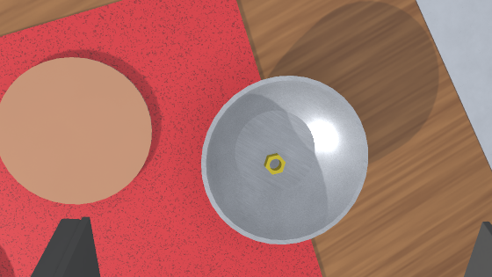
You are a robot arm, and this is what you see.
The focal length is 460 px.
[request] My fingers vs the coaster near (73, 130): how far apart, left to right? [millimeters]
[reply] 123 millimeters to the left
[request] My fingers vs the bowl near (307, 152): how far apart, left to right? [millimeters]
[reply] 35 millimeters to the right
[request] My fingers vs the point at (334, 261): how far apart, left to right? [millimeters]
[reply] 57 millimeters to the right
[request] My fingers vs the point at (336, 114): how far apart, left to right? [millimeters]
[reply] 52 millimeters to the right
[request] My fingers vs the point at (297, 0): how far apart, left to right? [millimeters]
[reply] 27 millimeters to the right
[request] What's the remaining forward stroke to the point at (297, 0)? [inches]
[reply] around 9.8 inches
